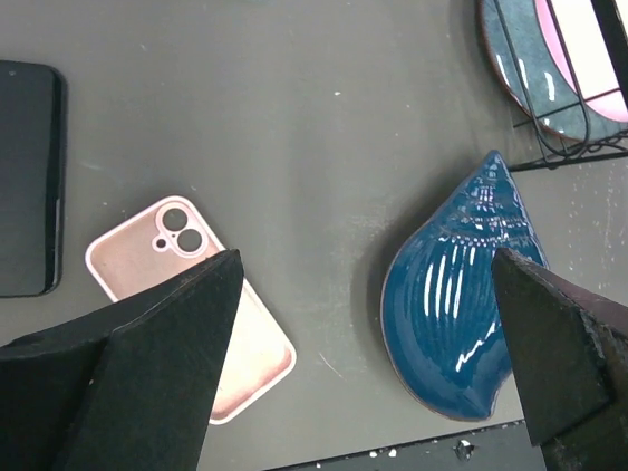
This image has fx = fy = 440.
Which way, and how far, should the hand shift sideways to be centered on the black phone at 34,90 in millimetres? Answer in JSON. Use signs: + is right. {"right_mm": -214}
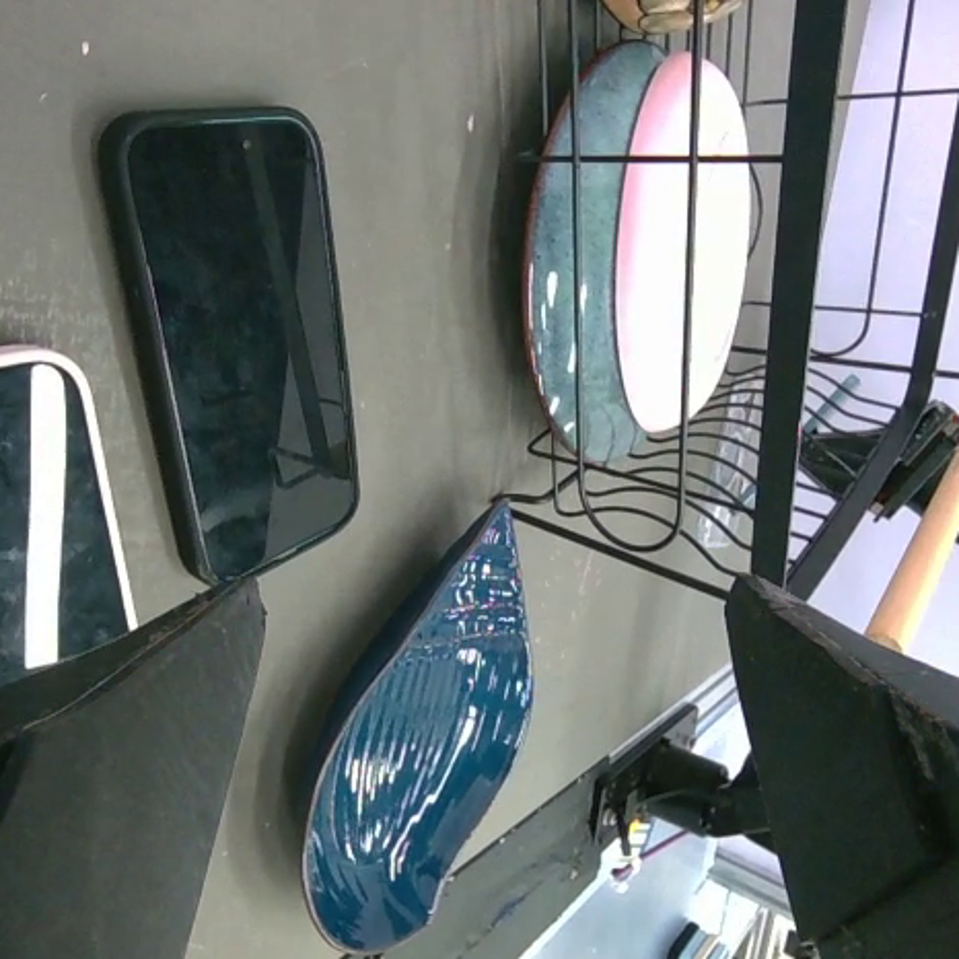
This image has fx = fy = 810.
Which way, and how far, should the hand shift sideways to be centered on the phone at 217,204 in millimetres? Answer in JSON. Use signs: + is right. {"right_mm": -83}
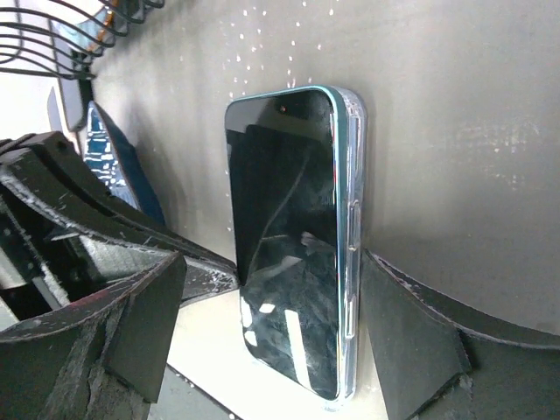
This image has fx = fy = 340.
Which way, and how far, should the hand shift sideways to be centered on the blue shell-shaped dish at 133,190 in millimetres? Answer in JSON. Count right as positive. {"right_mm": -104}
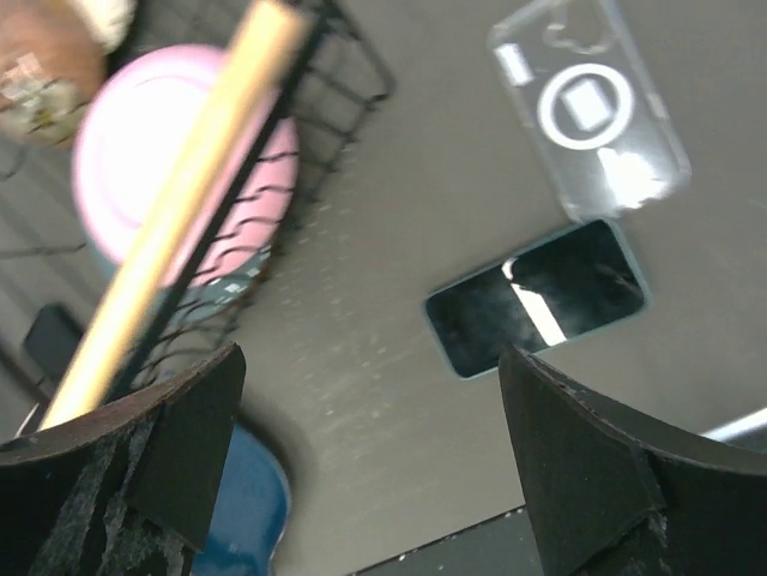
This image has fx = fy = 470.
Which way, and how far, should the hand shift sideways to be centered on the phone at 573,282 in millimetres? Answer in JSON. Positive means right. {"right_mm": 135}
